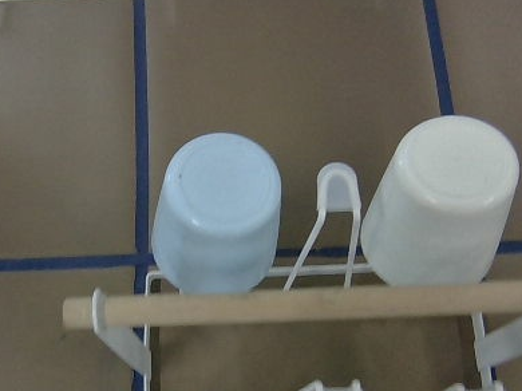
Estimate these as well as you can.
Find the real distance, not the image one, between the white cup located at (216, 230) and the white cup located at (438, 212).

110 mm

